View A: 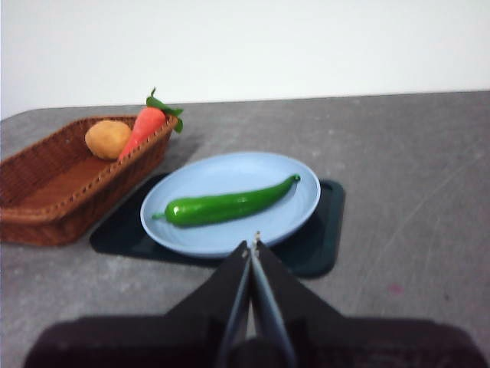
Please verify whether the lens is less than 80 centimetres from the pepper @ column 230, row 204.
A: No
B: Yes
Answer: B
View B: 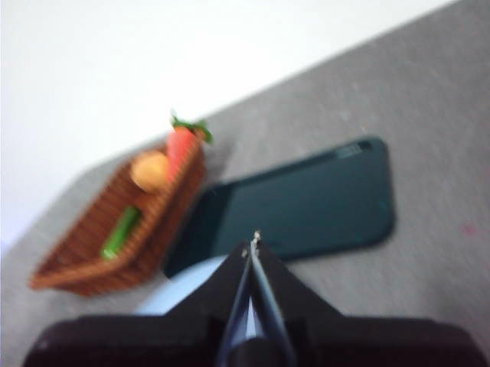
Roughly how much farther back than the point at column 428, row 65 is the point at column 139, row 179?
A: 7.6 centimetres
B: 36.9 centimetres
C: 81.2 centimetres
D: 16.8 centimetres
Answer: A
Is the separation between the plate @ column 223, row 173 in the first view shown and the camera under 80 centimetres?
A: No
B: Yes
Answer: B
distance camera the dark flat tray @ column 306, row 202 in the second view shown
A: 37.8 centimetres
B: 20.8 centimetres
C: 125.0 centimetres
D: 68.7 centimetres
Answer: A
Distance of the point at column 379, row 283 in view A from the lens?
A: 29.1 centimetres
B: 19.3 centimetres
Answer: A
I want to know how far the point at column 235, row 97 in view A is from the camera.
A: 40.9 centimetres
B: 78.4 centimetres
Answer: B
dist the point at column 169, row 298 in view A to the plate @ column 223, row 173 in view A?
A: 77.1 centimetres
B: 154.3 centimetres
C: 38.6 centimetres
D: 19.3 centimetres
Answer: D
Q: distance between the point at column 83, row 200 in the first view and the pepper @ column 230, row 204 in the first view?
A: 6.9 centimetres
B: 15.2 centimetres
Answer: B
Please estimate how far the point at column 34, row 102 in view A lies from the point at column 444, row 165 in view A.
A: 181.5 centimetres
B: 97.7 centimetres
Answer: B
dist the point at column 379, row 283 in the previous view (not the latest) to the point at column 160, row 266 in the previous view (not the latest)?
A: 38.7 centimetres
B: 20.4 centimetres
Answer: B
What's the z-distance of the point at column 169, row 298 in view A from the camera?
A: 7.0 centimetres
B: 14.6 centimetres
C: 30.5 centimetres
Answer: C
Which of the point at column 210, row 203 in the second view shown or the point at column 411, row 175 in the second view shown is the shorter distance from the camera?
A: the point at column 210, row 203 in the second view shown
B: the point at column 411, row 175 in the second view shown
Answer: B
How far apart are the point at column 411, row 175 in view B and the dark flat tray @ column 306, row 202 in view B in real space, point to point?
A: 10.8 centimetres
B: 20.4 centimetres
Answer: A
